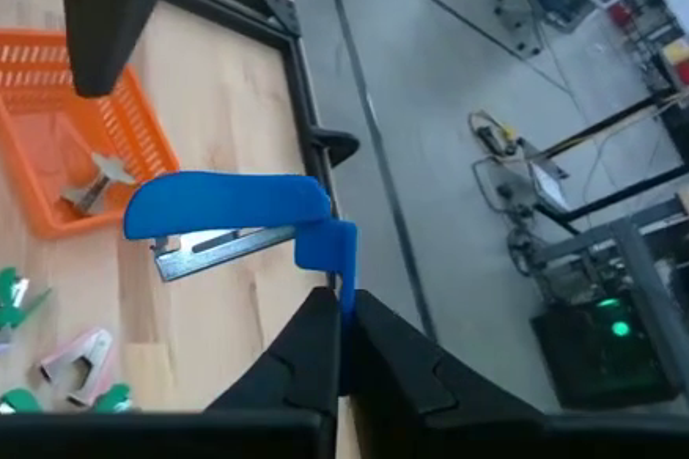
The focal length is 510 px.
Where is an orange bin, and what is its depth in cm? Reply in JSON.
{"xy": [52, 126], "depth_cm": 41.1}
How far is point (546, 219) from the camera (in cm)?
324.0
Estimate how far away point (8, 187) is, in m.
0.367
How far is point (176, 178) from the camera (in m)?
0.098
